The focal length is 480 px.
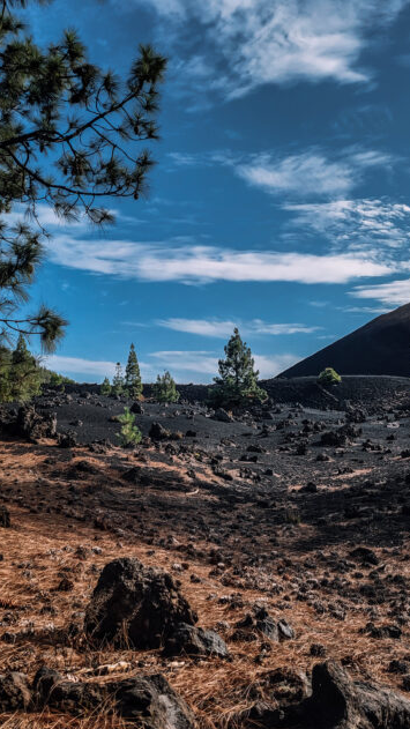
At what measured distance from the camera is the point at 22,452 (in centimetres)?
1415

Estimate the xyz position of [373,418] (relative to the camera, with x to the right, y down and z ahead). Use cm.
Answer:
(1232, 395, 3512)

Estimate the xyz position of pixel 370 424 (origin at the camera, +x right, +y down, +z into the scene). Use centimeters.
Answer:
(1047, 379, 3048)

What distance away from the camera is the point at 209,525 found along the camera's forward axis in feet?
33.1

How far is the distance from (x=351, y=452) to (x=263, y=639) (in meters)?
18.7

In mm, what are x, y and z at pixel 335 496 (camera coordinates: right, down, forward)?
(3629, 3651, 13465)

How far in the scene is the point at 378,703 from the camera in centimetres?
278

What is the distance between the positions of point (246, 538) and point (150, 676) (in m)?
6.67

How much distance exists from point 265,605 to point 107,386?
39099 millimetres

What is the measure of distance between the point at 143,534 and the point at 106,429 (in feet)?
42.1

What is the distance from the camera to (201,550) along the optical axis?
7918 mm

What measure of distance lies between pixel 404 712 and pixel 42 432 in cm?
1485

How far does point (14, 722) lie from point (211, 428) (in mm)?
23319

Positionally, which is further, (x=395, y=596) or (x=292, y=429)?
(x=292, y=429)

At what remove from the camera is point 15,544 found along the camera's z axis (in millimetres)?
6468

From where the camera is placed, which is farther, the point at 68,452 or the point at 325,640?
the point at 68,452

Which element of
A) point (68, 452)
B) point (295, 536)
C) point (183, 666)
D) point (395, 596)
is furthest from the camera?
point (68, 452)

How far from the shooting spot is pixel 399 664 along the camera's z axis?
12.9 ft

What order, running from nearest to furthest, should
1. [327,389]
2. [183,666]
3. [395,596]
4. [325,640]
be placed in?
[183,666], [325,640], [395,596], [327,389]

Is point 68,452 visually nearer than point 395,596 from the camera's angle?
No

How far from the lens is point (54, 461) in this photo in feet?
44.1

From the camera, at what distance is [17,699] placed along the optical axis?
2692 millimetres

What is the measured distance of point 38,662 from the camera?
3.31m
